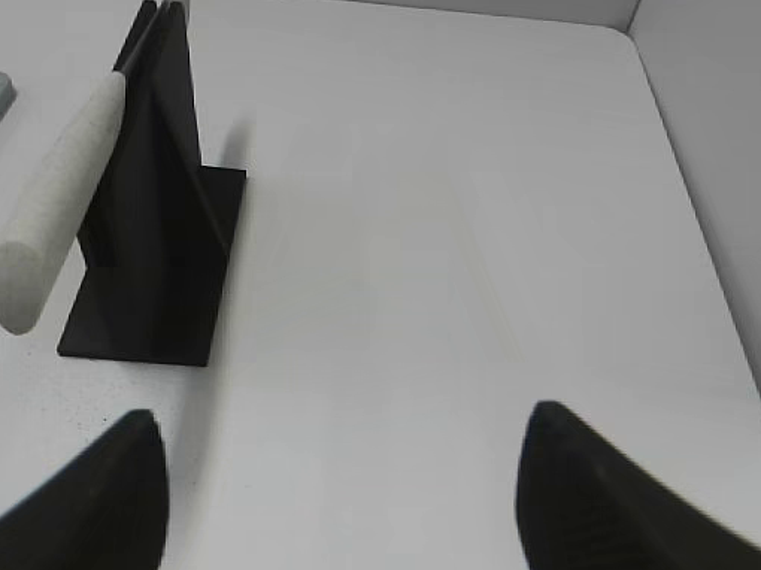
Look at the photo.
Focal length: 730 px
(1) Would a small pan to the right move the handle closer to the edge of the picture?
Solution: yes
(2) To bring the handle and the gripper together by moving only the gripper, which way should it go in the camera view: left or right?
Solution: left
